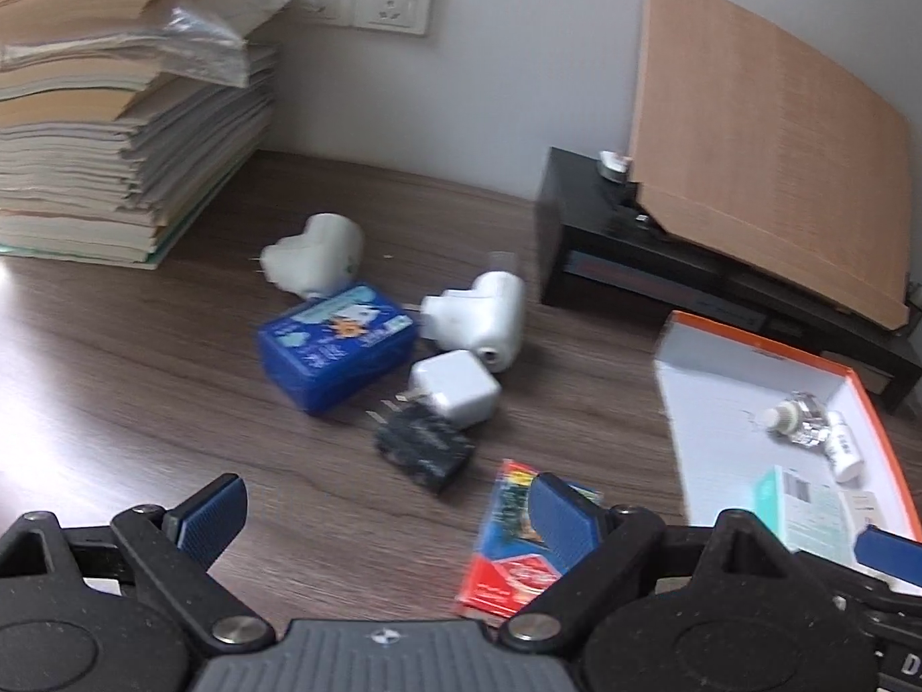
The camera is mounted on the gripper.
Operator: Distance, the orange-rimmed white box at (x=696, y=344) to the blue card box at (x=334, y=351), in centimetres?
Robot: Just about 28.4 centimetres.
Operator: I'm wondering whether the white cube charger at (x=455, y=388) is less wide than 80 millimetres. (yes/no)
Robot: Yes.
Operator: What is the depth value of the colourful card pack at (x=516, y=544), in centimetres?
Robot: 22.9 centimetres.
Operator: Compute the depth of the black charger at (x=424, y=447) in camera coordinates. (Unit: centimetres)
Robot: About 26.1 centimetres.
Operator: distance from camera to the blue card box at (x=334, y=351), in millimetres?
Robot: Around 289 millimetres.
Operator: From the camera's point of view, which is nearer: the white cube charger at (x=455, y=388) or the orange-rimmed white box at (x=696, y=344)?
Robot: The white cube charger sits closer.
